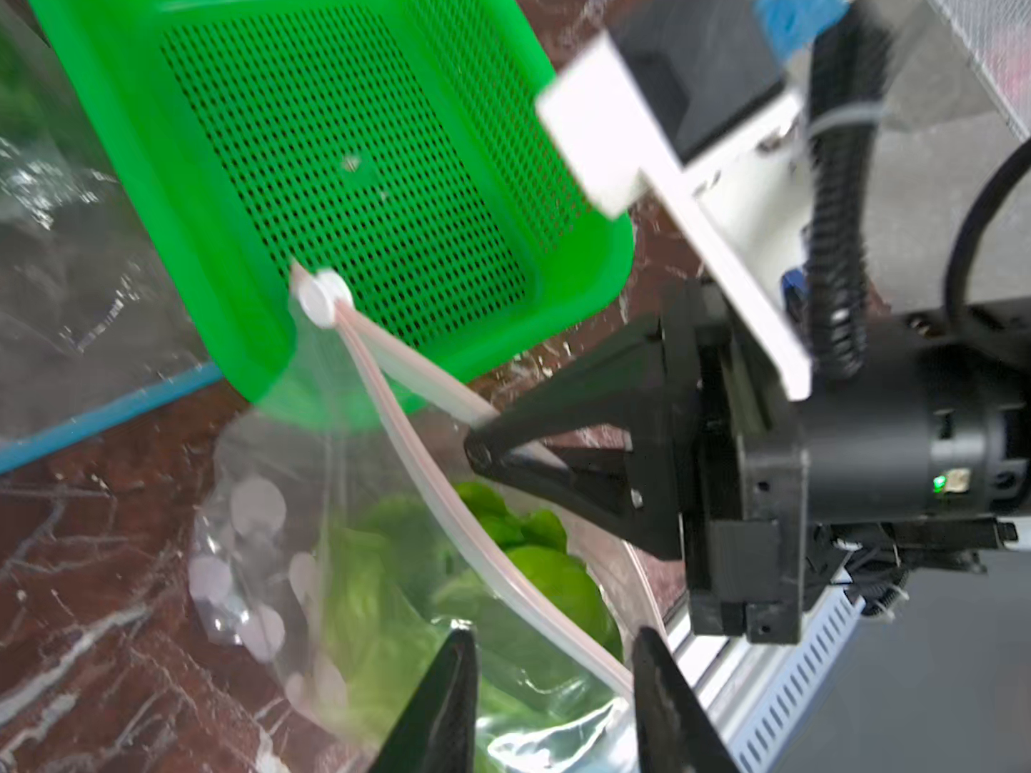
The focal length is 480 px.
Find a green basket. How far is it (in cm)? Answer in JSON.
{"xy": [307, 97], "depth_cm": 37.4}
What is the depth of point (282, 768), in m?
0.276
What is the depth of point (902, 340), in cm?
12.8
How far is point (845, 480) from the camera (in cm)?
12.4
